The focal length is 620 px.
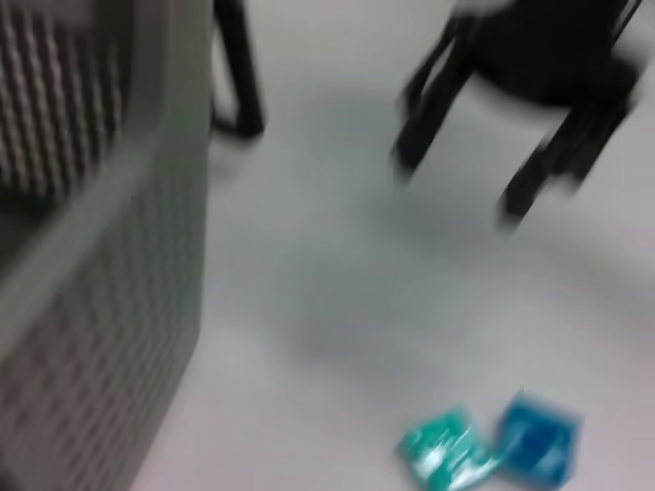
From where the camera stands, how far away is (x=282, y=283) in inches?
14.57

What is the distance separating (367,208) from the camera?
42.7 centimetres

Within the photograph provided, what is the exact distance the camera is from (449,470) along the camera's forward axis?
29.5 centimetres

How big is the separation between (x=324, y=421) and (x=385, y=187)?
0.632ft

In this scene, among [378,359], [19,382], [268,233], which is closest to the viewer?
[19,382]

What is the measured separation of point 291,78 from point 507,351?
0.977 feet

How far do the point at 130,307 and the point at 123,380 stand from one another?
1.22 inches

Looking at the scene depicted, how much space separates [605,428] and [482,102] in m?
0.309

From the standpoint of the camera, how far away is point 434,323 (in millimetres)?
365

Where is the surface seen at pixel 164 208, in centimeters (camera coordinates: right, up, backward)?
(-5.0, 1.3, -19.9)

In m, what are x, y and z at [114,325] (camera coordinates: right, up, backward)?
(-0.062, -0.023, -0.187)

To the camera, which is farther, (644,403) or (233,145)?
(233,145)

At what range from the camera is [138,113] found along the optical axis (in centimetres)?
17.1

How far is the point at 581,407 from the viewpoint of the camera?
339 mm

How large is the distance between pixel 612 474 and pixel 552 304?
108mm

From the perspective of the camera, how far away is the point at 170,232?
0.215 meters

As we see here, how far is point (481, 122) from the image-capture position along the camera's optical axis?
0.524m

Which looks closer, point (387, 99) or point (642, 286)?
point (642, 286)

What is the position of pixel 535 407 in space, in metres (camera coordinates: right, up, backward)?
(0.111, -0.082, -0.327)

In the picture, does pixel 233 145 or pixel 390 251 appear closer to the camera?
pixel 390 251

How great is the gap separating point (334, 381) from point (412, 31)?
1.370 feet

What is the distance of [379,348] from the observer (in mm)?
347

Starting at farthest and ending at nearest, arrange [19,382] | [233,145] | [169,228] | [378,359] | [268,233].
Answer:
[233,145]
[268,233]
[378,359]
[169,228]
[19,382]
